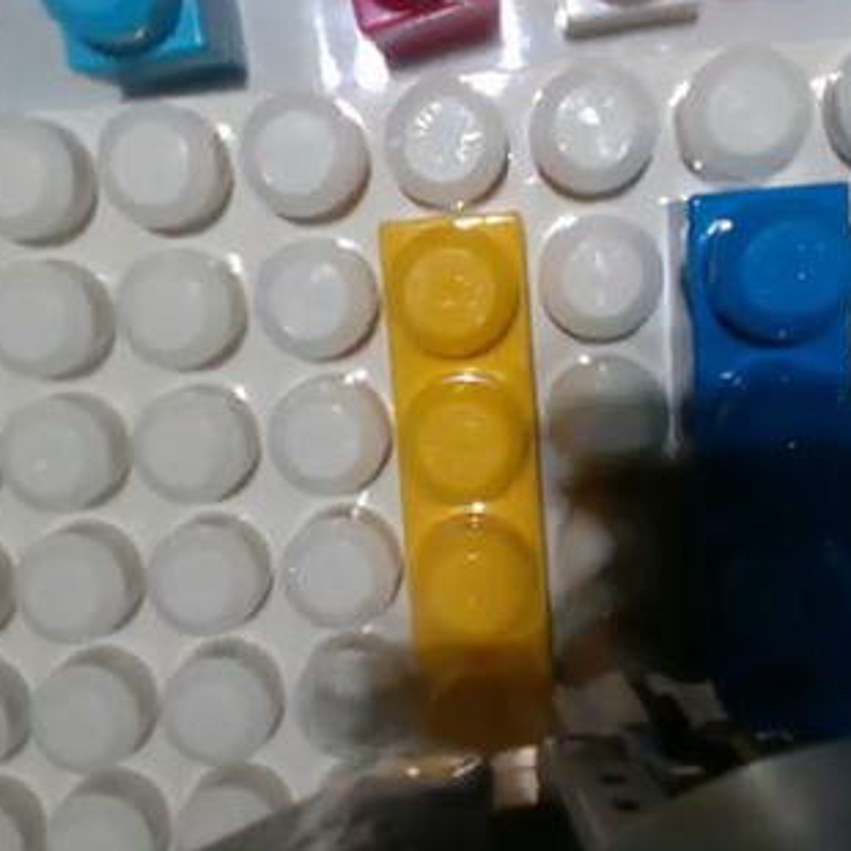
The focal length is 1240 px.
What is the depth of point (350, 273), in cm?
27.6
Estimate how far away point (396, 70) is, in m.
0.303
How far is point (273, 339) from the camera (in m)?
0.279
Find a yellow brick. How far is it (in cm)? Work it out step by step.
Position in the image: (457, 259)
Endpoints: (403, 488), (540, 478)
Apparent size = √((540 - 403)² + (488 - 478)²) = 137 px
Actual size ≈ 3.1 cm
Depth = focal length × actual size / apparent size = 1240 × 3.1 / 137 = 28.1 cm
